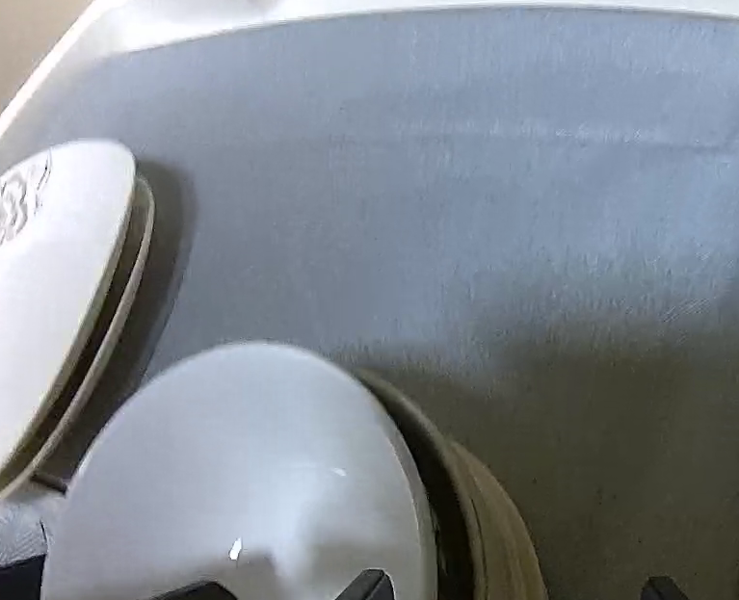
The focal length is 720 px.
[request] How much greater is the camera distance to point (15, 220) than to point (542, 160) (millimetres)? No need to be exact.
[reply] around 128mm
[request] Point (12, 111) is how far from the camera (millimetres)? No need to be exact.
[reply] around 483mm
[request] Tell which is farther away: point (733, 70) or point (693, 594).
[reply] point (733, 70)
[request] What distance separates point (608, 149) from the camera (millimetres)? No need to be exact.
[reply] around 284mm
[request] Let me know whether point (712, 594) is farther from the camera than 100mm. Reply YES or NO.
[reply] YES
